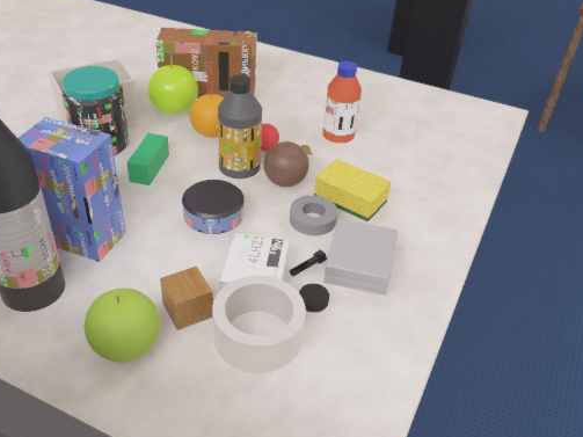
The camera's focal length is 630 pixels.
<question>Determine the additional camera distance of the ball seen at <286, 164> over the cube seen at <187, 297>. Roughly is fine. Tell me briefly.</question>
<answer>Close to 8 in.</answer>
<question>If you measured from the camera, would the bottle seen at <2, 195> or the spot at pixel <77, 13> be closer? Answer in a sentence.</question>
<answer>The bottle seen at <2, 195> is nearer the lens.</answer>
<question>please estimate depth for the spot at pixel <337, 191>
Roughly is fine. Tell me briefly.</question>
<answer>Around 35 in.</answer>
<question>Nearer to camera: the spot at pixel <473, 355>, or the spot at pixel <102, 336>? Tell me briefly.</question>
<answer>Should be the spot at pixel <102, 336>.</answer>
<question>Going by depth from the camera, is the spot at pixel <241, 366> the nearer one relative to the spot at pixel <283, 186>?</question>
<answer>Yes</answer>
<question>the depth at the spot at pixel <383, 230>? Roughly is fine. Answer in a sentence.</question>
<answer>It's about 32 in away.</answer>
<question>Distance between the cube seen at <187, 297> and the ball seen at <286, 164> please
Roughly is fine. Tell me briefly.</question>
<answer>approx 11 in</answer>
